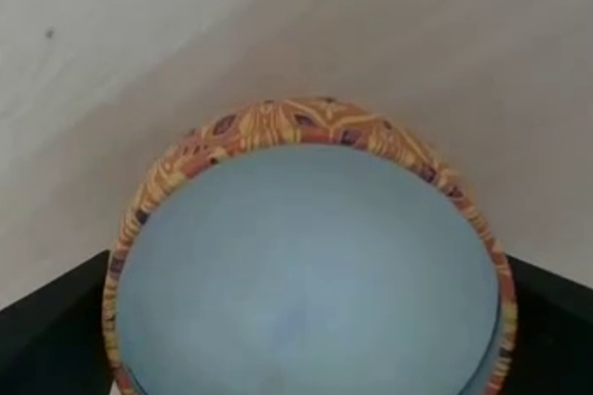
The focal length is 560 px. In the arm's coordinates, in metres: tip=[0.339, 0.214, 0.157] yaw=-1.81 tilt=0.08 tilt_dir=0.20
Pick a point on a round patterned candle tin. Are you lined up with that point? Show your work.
Round patterned candle tin: pixel (307, 302)
Spot straight below the gripper: (285, 265)
Gap right in the picture ~ 0.001 m
Gap up in the picture ~ 0.008 m (as if seen from straight overhead; perspective puts the point's pixel below the landing spot)
Picture right, in the arm's axes = (cos(yaw), sin(yaw)) = (cos(-1.81), sin(-1.81)) = (-0.237, -0.972)
Picture up, in the arm's axes = (-sin(yaw), cos(yaw)) = (0.972, -0.237)
Move = gap right * picture right + gap up * picture up = 0.001 * (-0.237, -0.972) + 0.008 * (0.972, -0.237) = (0.008, -0.003) m
Target = tip + move = (0.339, 0.214) + (0.008, -0.003) = (0.347, 0.211) m
Distance to move = sqrt(0.008**2 + (-0.003)**2) = 0.009 m
Lined up (within 0.02 m)? 0.009 < 0.02, so yes
